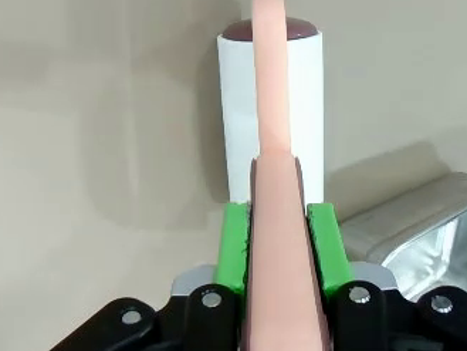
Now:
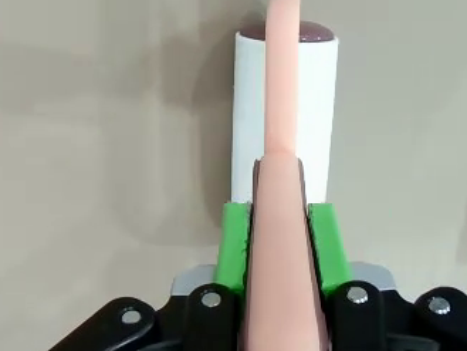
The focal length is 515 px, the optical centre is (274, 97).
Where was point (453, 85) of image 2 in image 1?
[95, 122]
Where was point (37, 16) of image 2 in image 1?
out of view
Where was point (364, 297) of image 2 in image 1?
on the gripper
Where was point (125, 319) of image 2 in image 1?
on the gripper
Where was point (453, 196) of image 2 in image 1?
hidden
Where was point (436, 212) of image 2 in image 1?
hidden
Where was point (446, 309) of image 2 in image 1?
on the gripper
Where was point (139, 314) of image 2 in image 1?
on the gripper
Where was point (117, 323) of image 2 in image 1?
on the gripper
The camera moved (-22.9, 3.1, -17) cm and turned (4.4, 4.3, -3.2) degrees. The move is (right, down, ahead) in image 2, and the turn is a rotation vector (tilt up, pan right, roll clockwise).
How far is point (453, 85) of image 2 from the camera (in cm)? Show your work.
In image 1: (95, 122)
Lens distortion: too large to triangulate
Estimated depth ≈ 37.5 cm
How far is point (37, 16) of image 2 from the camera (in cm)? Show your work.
In image 1: out of view, so can't triangulate
Estimated depth ≈ 17.3 cm
